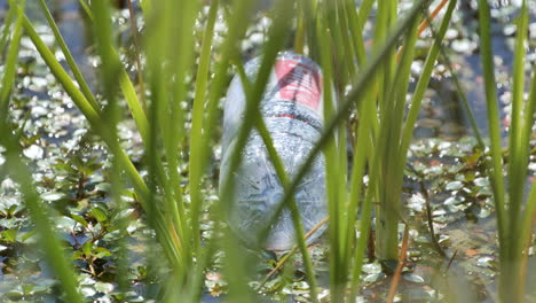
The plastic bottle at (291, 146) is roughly 9.4 cm across.
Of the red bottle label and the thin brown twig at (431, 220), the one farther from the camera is the red bottle label.
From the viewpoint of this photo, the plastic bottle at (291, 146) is 111.6 cm away.
